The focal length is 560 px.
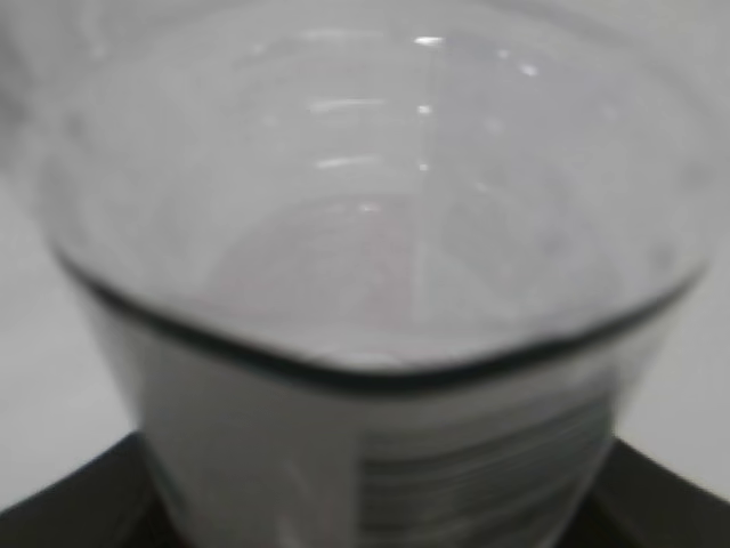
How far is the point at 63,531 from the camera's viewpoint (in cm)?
6.1

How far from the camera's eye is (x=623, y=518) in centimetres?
6.3

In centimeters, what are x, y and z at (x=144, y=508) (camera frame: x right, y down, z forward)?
(-2.6, 3.0, 6.6)

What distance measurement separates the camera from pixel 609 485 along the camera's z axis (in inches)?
2.80

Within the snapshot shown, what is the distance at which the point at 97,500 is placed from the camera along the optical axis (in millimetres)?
68

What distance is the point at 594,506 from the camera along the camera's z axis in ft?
0.218

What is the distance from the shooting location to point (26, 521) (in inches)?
2.48

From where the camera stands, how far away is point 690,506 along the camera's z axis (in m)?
0.067

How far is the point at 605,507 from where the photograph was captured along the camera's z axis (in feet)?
0.217

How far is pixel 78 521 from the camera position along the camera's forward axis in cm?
6.3
